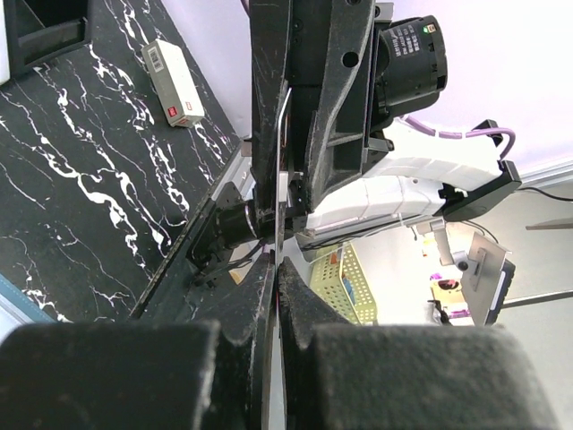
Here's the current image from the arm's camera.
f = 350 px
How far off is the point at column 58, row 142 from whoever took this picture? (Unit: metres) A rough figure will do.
Approximately 0.34 metres
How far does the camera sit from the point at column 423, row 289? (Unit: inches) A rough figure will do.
Approximately 105 inches
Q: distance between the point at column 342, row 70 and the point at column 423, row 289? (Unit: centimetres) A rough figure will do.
Approximately 278 centimetres
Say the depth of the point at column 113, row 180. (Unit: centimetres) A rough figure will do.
Approximately 38 centimetres
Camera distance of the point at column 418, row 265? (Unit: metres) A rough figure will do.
Approximately 2.74 metres
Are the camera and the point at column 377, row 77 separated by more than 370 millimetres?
No
